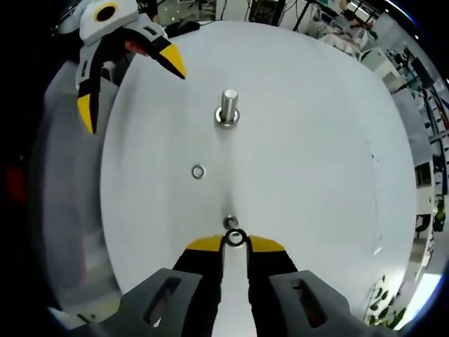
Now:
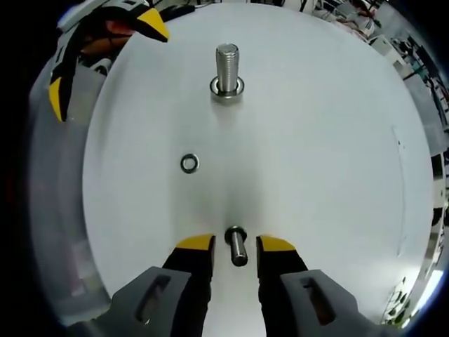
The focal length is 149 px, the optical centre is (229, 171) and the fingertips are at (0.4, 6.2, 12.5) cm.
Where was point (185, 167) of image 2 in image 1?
[195, 174]
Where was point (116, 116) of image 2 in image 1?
[132, 128]
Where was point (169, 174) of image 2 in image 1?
[179, 180]
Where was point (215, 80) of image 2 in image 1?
[218, 109]
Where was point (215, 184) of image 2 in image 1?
[216, 189]
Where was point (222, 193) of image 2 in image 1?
[222, 198]
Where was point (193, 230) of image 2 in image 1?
[199, 230]
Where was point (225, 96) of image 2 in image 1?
[225, 124]
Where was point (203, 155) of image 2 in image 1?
[208, 166]
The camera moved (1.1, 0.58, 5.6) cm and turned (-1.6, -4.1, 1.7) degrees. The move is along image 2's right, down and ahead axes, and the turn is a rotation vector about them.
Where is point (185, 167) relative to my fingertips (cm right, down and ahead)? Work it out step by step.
Same point in image 1: (195, 174)
Lens distortion: small
Without the rotation = (195, 174) rotated by (1.6, 4.1, -1.7) degrees = (206, 171)
Disparity in x = 206 - 185 = 21 px
Pixels from centre = 206 - 229 = -23 px
Depth = (focal length · move right - pixels from centre · move ahead) / disparity = (149 · 1.1 - (-23) · 5.6) / 21 = (163.9 - (-128.8)) / 21 = 292.7 / 21 = 13.9 cm
Right of the camera ≈ -4.3 cm
Down from the camera ≈ -0.5 cm
Offset = (right, down, depth) - fingertips = (-4.3, -0.5, 13.9) - (0.4, 6.2, 12.5) = (-4.7, -6.7, 1.4) cm
Between the fingers? no
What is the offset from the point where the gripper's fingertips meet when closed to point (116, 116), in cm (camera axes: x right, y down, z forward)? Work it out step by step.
Same point in image 1: (132, 128)
Lens distortion: too large to triangulate
Depth ≈ 15.3 cm
Right of the camera ≈ -15.9 cm
Down from the camera ≈ -7.8 cm
Offset = (right, down, depth) - fingertips = (-15.9, -7.8, 15.3) - (0.4, 6.2, 12.5) = (-16.3, -14.0, 2.8) cm
Between the fingers? no
